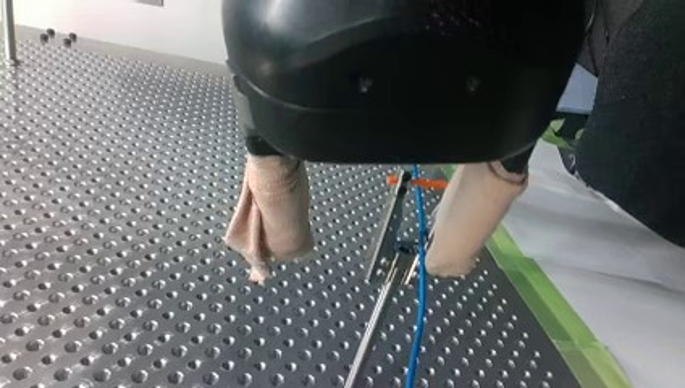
Depth check: is point (668,143) in front of point (616,301) from the camera's point of view? Reply YES or NO.
NO.
Give me the depth of point (201,227). In m, please. Round it.
0.42
Next, the distance between point (60,312) and point (121,241). In m, please. Round it.
0.08
Point (58,353) is how far from the camera in m? Round it.
0.29
Which sits closer to the camera, point (630,68) or point (121,241), in this frame?
point (121,241)
